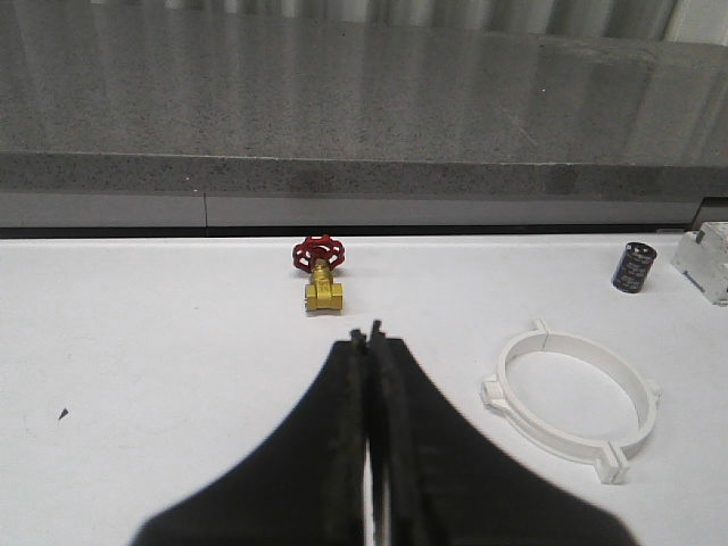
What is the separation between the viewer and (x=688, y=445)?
1.401 feet

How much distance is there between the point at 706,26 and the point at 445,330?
3.553 feet

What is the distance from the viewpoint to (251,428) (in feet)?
1.333

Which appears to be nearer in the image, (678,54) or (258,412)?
(258,412)

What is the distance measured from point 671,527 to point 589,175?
1.217 ft

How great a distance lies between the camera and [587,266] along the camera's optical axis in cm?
62.3

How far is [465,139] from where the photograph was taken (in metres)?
0.650

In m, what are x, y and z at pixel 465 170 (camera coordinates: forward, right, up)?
(0.595, 0.108, 0.083)

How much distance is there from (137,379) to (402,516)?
0.415 m

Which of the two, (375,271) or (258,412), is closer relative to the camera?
(258,412)

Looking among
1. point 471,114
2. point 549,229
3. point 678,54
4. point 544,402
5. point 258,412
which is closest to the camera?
point 258,412

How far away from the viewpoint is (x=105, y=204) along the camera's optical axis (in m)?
0.573

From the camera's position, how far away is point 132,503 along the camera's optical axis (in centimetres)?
35.2

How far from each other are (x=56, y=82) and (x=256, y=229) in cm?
31.5

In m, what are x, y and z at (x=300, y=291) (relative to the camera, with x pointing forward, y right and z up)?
(0.543, -0.063, -0.043)

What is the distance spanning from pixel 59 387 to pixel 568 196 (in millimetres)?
537

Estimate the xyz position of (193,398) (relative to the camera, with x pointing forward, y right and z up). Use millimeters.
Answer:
(425, -130, -114)

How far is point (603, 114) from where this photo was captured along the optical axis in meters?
0.774

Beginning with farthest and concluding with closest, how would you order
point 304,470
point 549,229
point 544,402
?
point 549,229
point 544,402
point 304,470

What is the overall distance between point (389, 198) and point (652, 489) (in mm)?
355

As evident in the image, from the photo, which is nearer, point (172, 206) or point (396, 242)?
point (172, 206)

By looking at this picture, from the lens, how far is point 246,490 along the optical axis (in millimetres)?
65

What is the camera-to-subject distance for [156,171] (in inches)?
21.66
